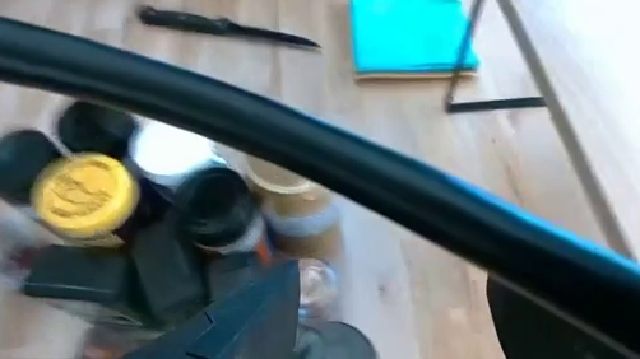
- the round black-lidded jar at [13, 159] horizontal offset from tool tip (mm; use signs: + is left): +216
